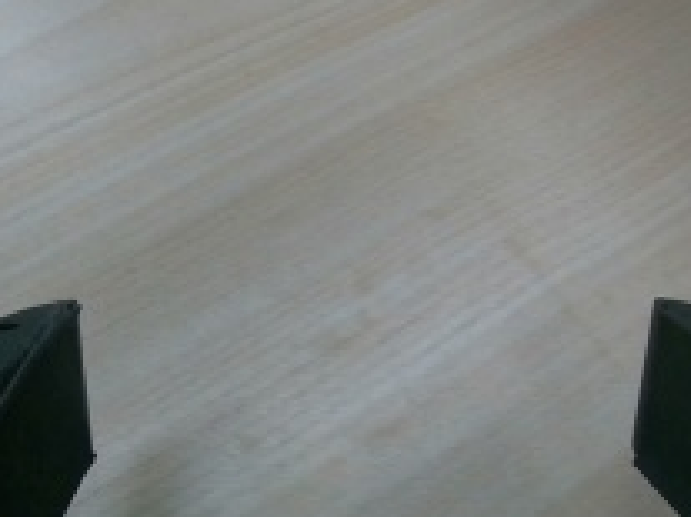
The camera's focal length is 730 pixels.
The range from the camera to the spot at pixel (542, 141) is 6.1 inches.
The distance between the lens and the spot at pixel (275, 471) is 4.6 inches.
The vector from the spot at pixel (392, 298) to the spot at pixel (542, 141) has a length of 1.9 inches.
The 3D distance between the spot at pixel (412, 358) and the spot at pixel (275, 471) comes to 1.2 inches.
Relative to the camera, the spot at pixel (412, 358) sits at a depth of 5.0 inches.
